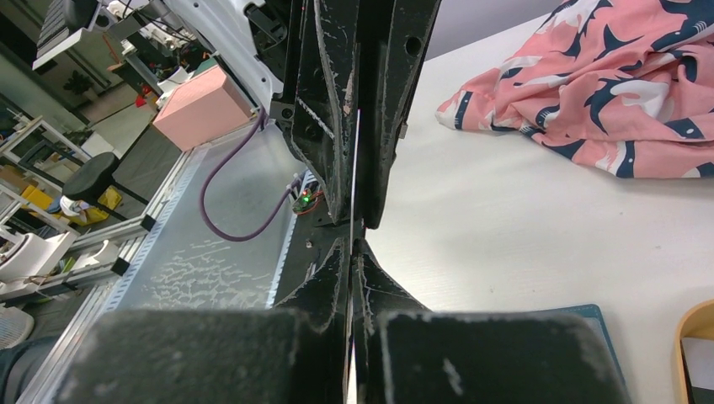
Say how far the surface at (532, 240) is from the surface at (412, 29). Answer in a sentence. It comes to 0.275 metres.
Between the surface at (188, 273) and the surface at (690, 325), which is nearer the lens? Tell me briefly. The surface at (690, 325), it seems.
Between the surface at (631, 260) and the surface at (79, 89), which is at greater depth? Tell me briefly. Looks like the surface at (79, 89).
